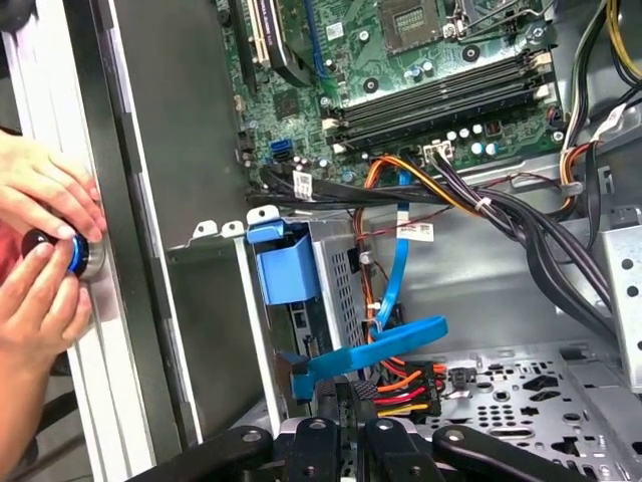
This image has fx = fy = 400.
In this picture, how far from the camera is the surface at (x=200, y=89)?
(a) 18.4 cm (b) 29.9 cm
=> (b) 29.9 cm
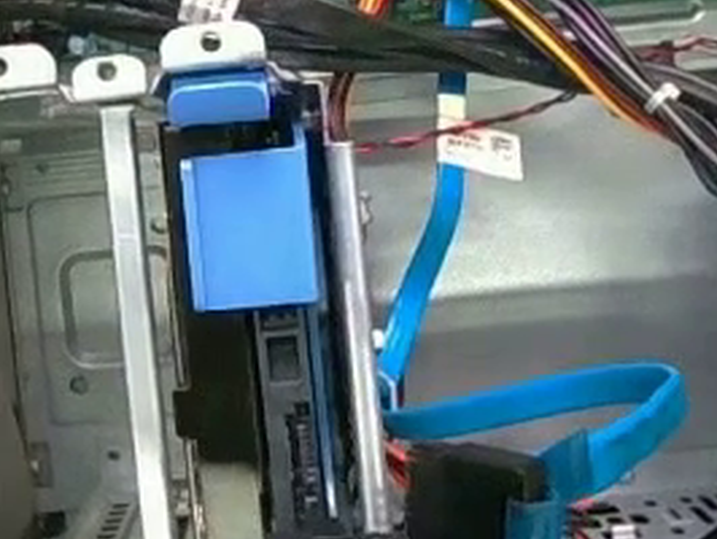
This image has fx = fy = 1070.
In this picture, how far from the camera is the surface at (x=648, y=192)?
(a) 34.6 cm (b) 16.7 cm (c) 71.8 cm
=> (a) 34.6 cm
